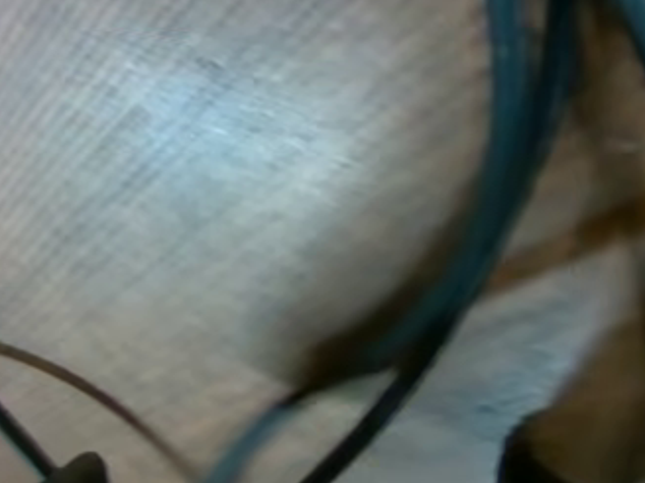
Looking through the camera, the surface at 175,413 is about 0.13m away.
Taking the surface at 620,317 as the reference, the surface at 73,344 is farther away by 0.05m.
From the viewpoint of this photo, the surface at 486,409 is 0.09m away.
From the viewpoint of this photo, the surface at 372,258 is 0.09m away.
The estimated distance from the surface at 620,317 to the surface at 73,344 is 0.10m.
